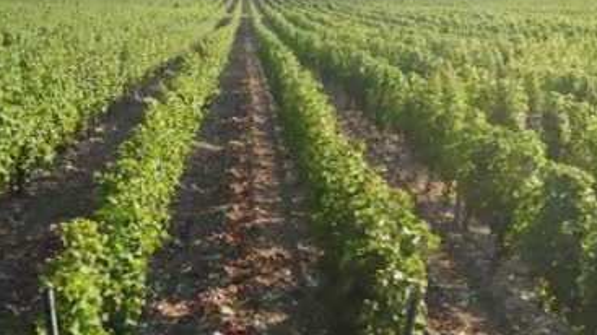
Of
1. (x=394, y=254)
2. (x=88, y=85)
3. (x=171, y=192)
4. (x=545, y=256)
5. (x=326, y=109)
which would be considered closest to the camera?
(x=394, y=254)

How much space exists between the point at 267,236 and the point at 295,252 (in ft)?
3.31

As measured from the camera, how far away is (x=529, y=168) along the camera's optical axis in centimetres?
1456

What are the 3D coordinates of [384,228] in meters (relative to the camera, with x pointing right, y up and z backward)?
(1.14, -0.81, -10.42)

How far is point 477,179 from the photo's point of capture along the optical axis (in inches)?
639

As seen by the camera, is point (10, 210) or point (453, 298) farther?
point (10, 210)

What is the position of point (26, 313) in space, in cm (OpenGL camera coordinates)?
(-439, -236, -1230)

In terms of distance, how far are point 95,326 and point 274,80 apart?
24.0 meters

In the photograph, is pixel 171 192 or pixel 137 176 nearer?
pixel 137 176

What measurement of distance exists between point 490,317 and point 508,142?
12.8ft

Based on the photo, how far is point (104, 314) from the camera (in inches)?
364

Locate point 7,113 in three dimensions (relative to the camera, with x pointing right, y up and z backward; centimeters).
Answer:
(-640, 120, -1672)

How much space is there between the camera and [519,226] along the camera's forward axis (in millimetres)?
13298

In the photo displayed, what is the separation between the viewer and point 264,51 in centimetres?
4309

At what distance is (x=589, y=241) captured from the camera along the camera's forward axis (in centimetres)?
1101

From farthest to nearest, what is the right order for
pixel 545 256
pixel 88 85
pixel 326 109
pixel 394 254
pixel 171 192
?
pixel 88 85 → pixel 326 109 → pixel 171 192 → pixel 545 256 → pixel 394 254

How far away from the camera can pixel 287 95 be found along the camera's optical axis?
23753 mm

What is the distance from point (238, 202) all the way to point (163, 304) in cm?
551

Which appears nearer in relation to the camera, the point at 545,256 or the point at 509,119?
the point at 545,256

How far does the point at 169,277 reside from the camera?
1425 cm

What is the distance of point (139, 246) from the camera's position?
1085cm

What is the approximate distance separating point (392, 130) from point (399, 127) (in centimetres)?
193

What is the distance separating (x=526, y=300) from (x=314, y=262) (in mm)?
3894
